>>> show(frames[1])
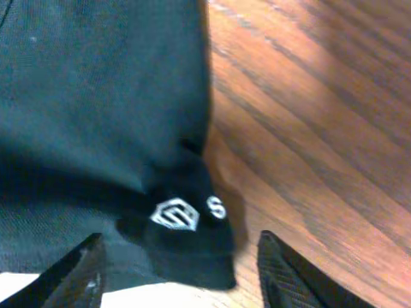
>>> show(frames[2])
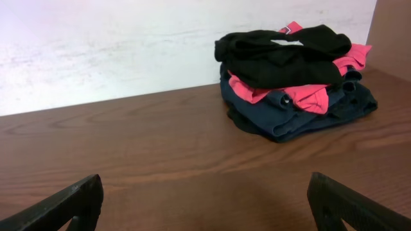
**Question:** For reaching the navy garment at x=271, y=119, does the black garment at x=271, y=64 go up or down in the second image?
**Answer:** down

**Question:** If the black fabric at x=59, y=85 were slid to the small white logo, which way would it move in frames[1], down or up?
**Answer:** down

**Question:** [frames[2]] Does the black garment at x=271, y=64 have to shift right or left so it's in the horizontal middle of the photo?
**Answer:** left

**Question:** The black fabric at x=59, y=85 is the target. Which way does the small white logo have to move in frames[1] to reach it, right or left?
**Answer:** left

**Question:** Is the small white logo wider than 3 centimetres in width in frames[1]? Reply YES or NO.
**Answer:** NO.

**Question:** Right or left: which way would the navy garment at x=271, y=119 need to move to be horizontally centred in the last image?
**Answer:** left

